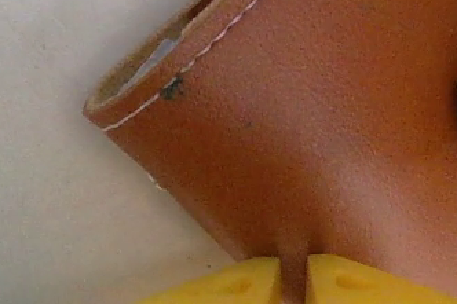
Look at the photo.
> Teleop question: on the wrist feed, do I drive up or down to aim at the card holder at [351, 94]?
The answer is up.
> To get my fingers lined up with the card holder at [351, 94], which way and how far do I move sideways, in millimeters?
About 9 millimetres to the right, I think.
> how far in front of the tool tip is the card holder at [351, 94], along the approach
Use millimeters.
About 7 millimetres along the axis.
